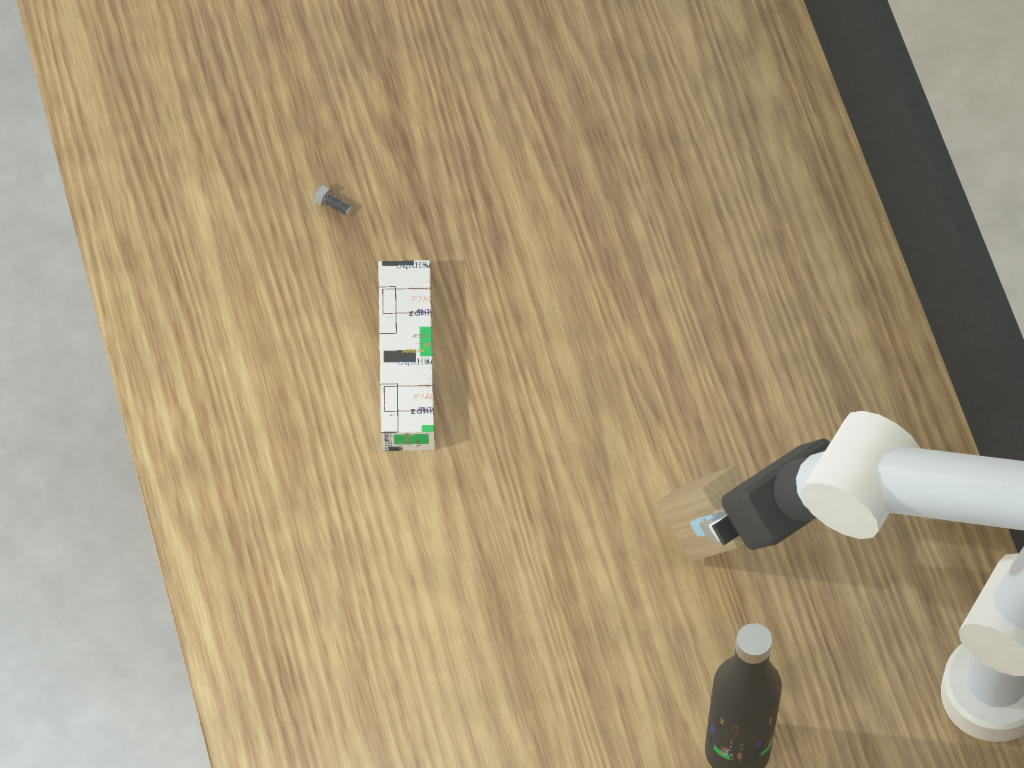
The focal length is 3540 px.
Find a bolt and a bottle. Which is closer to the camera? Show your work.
Bolt: pixel (332, 201), depth ~ 347.4 cm
Bottle: pixel (744, 704), depth ~ 305.8 cm
Compare the depths: 305.8 < 347.4
Closer to the camera: bottle
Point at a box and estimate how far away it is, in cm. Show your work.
Position in the image: (406, 356)
Edge pixels: (380, 356), (431, 355)
Size in the image = sqrt((431 - 380)**2 + (356 - 355)**2) = 51 px
Actual size ~ 4.8 cm
Depth = focal length * actual size / size in the image = 3540 * 4.8 / 51 = 333.2 cm
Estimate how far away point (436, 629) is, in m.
3.260
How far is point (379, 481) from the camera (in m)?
3.336
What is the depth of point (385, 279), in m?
3.402
